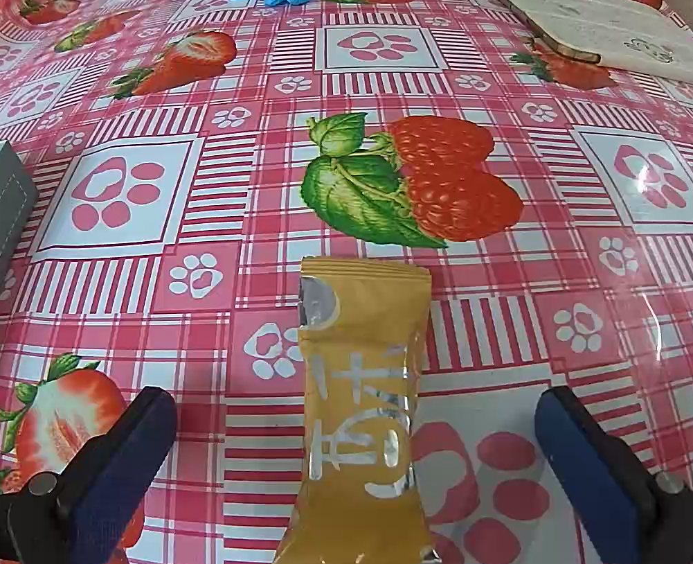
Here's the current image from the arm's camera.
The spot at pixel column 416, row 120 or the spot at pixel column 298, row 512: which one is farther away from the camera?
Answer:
spot at pixel column 416, row 120
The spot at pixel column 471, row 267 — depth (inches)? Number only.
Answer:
5.5
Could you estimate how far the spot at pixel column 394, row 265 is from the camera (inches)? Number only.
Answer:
5.2
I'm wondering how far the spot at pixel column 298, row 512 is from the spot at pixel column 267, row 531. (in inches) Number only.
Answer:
0.6
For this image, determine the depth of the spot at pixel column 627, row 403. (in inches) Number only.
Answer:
4.3
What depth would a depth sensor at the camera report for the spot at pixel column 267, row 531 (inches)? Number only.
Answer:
3.7
